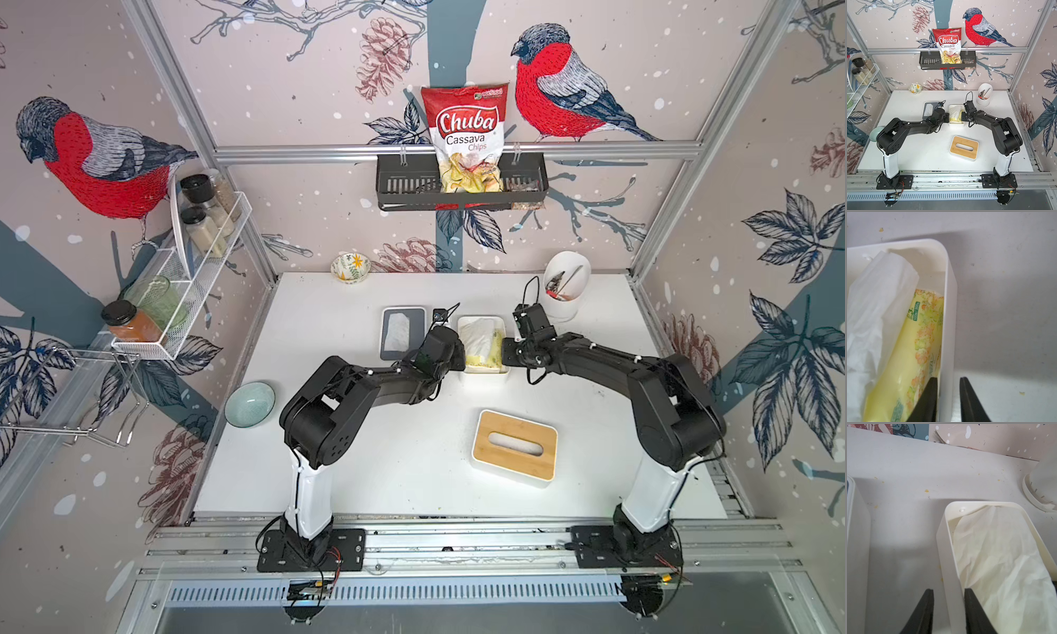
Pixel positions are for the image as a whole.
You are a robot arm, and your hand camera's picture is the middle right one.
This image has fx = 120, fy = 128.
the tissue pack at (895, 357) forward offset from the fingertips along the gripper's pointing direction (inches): 0.4
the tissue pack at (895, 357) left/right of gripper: left
